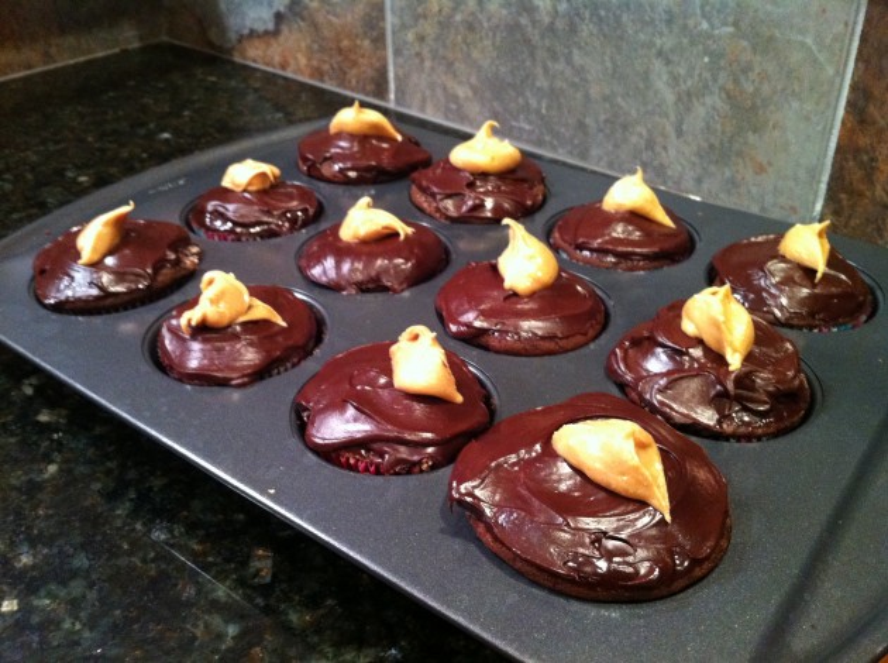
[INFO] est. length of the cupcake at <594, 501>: 8.0 centimeters
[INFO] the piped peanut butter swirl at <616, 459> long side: 3.6 centimeters
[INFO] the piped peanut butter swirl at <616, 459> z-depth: 37.3 centimeters
